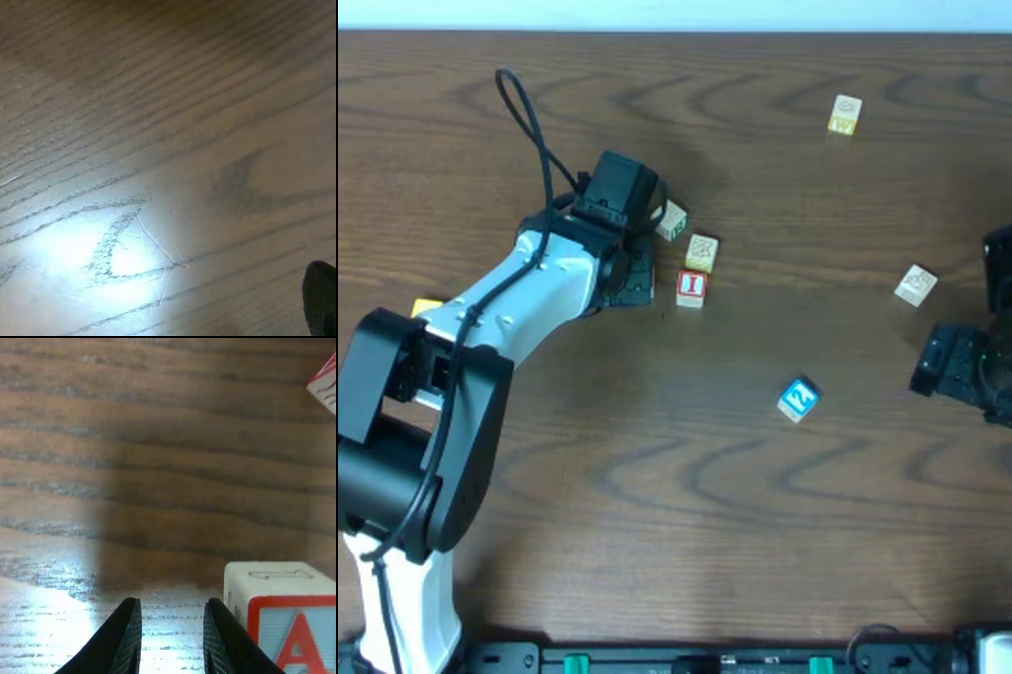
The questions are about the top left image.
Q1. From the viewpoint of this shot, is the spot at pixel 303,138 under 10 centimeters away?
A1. No.

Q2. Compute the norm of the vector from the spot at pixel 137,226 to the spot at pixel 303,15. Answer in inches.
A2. I'd say 5.8 inches.

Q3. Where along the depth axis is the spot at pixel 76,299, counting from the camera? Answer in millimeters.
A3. Maybe 203 millimeters.

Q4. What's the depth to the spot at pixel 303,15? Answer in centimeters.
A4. Maybe 17.5 centimeters.

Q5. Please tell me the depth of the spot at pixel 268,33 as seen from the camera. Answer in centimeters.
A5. Approximately 17.4 centimeters.

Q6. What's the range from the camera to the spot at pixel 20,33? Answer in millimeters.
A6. I'd estimate 154 millimeters.

